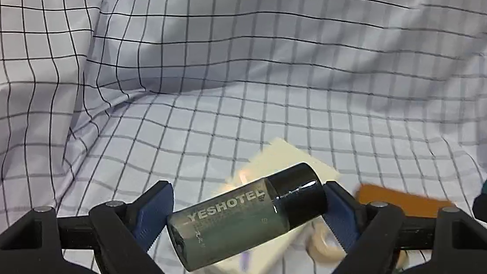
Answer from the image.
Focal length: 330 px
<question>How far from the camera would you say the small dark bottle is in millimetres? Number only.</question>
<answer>125</answer>
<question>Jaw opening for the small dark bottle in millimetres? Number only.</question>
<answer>26</answer>
